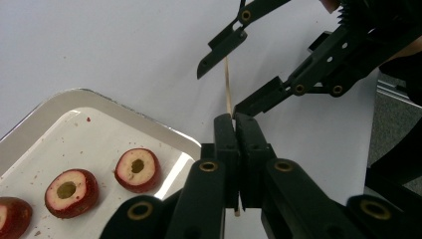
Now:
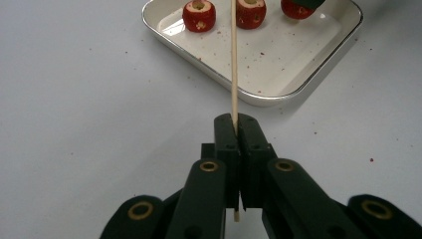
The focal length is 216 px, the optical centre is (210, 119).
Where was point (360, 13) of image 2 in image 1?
hidden
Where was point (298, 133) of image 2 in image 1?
out of view
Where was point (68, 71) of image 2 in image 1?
out of view
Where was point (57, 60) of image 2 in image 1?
out of view
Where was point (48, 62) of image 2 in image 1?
out of view
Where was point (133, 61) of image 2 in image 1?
out of view
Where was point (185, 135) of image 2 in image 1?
out of view
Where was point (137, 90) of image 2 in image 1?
out of view
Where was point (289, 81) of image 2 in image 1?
out of view
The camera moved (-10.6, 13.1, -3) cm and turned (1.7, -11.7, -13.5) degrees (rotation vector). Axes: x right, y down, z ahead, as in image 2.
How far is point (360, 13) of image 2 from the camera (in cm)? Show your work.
In image 1: hidden, so can't triangulate
Estimated depth ≈ 18.2 cm
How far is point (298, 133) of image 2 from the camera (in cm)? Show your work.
In image 1: out of view, so can't triangulate
Estimated depth ≈ 14.3 cm
